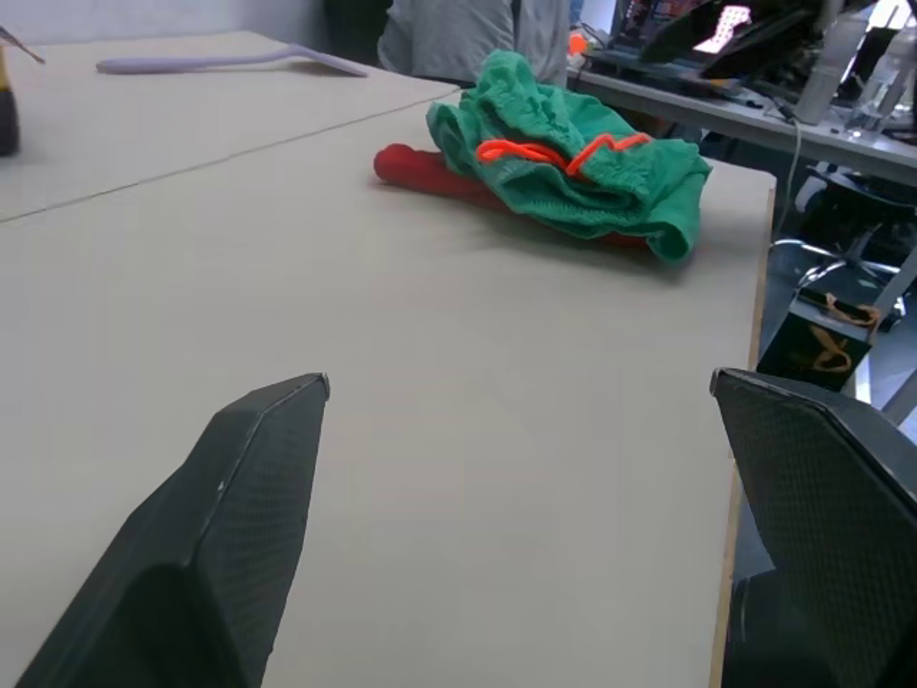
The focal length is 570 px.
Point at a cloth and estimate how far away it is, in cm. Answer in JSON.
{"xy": [641, 189], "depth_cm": 35.6}
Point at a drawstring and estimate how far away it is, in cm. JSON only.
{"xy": [492, 149], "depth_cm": 37.3}
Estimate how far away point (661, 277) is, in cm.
37.0
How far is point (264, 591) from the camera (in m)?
0.07
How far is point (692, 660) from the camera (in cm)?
15.7
